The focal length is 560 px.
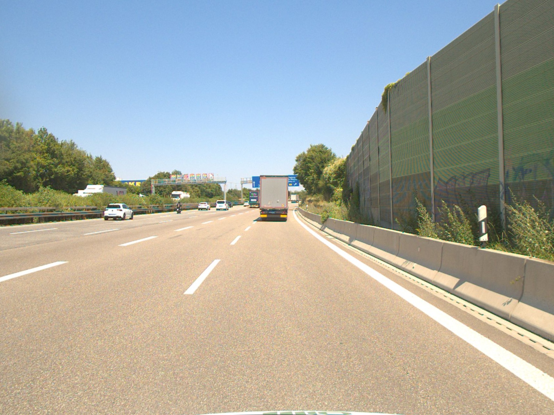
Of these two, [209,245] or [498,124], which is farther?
[209,245]

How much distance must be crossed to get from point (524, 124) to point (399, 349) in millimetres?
6398

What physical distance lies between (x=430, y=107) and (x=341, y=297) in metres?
8.08

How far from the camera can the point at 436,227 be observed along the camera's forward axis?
42.7 ft

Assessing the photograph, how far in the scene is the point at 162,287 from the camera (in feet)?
34.3

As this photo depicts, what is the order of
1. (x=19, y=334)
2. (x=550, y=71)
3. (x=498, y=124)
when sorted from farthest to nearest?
(x=498, y=124) → (x=550, y=71) → (x=19, y=334)

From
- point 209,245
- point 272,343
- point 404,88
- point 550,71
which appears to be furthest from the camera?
point 209,245

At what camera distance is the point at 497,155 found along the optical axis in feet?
39.0

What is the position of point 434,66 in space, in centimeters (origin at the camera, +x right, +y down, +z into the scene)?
(431, -369, 1527)

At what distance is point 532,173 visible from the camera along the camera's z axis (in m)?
10.5

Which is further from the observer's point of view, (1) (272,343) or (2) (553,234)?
(2) (553,234)

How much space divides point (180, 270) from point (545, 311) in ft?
27.6

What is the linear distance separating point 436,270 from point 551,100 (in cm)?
369

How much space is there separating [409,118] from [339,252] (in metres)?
4.63

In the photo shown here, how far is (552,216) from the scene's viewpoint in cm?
861

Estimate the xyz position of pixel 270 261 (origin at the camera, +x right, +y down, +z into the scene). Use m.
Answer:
(-0.17, 1.40, 15.16)

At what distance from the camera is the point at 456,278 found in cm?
1010

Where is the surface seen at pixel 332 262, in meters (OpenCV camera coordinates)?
(1.48, 1.41, 14.98)

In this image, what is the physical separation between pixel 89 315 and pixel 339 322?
11.6 ft

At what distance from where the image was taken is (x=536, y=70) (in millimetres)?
10078

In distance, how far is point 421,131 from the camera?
16.4 m

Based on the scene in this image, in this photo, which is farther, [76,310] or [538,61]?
[538,61]

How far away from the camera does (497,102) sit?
11775mm
